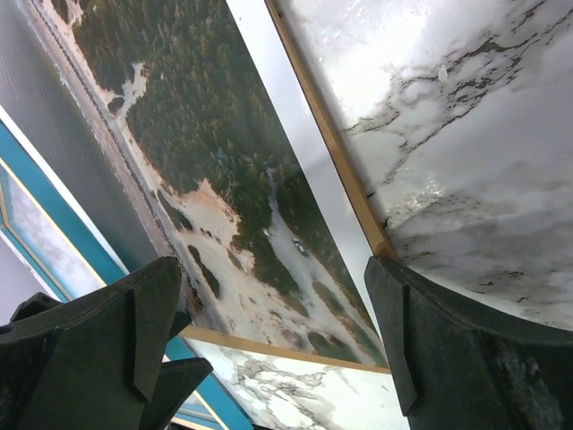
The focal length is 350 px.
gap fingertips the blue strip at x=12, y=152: 318 mm
